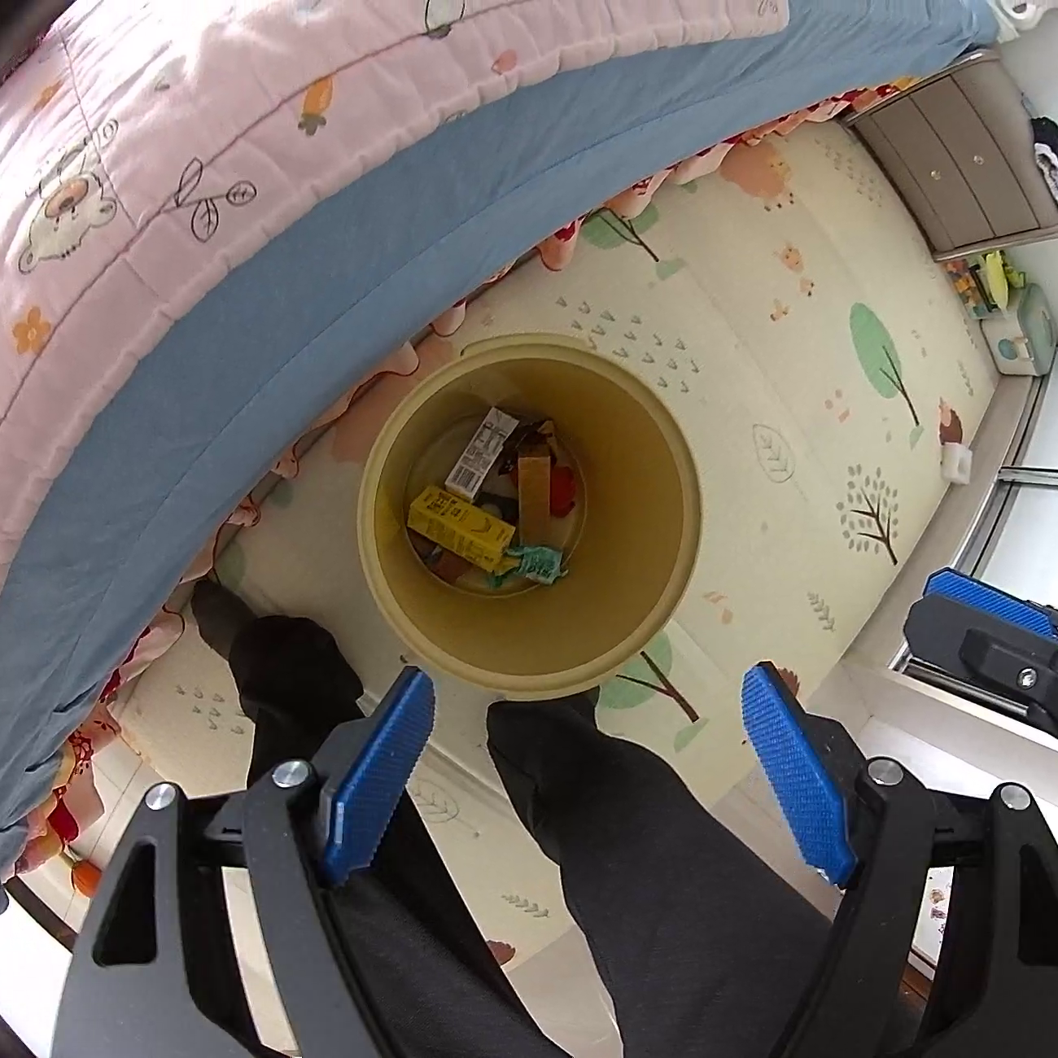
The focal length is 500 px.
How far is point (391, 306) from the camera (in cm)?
29.6
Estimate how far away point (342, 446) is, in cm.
56.4
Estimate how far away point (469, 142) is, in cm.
17.3
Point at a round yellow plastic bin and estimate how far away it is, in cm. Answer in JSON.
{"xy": [538, 640], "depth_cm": 49.3}
